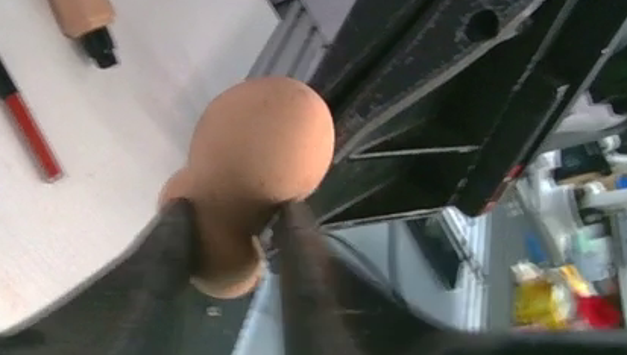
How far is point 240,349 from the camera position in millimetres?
563

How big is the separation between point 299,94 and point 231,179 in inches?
0.92

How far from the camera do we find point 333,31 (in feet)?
2.793

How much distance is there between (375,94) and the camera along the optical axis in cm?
16.9

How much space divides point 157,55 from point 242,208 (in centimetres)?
46.1

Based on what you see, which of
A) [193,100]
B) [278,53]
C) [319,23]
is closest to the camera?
[193,100]

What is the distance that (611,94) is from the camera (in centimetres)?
29.5

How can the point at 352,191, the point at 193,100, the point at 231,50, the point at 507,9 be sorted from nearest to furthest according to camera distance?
the point at 507,9 < the point at 352,191 < the point at 193,100 < the point at 231,50

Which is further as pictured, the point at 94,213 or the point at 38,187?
the point at 94,213

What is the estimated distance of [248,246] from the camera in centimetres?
14.3

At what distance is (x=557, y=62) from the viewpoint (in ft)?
0.642

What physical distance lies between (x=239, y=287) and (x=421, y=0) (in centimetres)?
8.8

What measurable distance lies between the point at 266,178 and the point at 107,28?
398 millimetres

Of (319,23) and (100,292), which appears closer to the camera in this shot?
(100,292)

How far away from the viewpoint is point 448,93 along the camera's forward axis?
19.7cm

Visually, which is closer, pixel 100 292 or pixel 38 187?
pixel 100 292

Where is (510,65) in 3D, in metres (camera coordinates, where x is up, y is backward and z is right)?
(0.031, -0.186, 0.054)

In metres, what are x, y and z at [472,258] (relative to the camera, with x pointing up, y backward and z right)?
(-0.126, -1.074, 0.247)

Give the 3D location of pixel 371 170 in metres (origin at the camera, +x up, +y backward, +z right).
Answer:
(0.002, -0.193, 0.016)

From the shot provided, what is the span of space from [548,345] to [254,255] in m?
0.112

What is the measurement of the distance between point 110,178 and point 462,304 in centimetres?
64.1

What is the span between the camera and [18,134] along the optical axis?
1.389ft

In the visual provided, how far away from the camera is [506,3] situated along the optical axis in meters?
0.166
